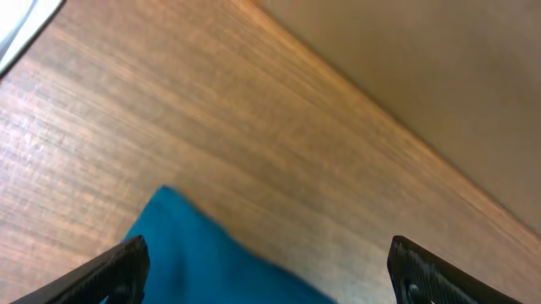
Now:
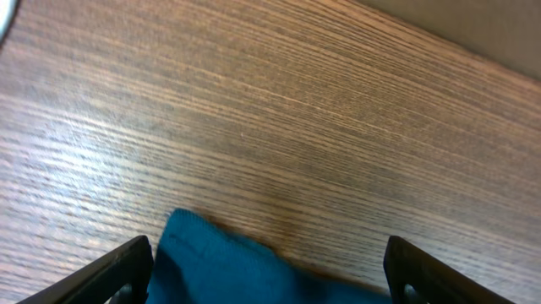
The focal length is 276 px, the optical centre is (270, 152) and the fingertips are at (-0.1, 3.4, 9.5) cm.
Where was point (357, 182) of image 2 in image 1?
[296, 194]
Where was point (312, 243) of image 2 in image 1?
[253, 232]
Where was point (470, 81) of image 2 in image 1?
[390, 140]
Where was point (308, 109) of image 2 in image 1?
[273, 133]
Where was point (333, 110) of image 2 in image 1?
[291, 138]
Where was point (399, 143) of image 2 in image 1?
[332, 173]
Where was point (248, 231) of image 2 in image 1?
[210, 213]
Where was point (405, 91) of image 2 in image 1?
[345, 137]
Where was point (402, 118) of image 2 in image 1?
[339, 156]
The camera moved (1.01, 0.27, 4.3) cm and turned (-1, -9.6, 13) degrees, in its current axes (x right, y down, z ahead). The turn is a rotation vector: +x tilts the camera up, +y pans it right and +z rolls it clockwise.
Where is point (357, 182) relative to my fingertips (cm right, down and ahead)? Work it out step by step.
Same point in image 1: (296, 194)
Lens distortion: small
Without the rotation = (296, 194) rotated by (1, 9.6, -13) degrees = (352, 178)
Disparity in x = 352 - 357 = -5 px, too small to triangulate
Depth by eye ≈ 13.5 cm
Right of the camera = (x - centre x) · depth / focal length = (357 - 270) · 13.5 / 276 = 4.3 cm
Down from the camera = (y - centre y) · depth / focal length = (182 - 152) · 13.5 / 276 = 1.5 cm
From the fingertips = (right, down, depth) - fingertips = (4.3, 1.5, 13.5) - (-0.1, 3.4, 9.5) = (4.4, -1.9, 4.0) cm
Between the fingers? no
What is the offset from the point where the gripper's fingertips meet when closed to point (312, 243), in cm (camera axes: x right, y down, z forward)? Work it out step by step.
Same point in image 1: (253, 232)
Lens distortion: small
Without the rotation = (253, 232) rotated by (1, 9.6, -13) degrees = (317, 224)
Disparity in y = 224 - 243 = -19 px
Pixels from centre = 224 - 152 = 72 px
Depth = (focal length · move down - pixels from centre · move ahead) / disparity = (276 · 0.27 - 72 · 4.3) / (-19) = (74.52 - 309.6) / (-19) = -235.08 / (-19) = 12.4 cm
Right of the camera = (x - centre x) · depth / focal length = (312 - 270) · 12.4 / 276 = 1.9 cm
Down from the camera = (y - centre y) · depth / focal length = (243 - 152) · 12.4 / 276 = 4.1 cm
From the fingertips = (right, down, depth) - fingertips = (1.9, 4.1, 12.4) - (-0.1, 3.4, 9.5) = (2.0, 0.7, 2.9) cm
Between the fingers? no
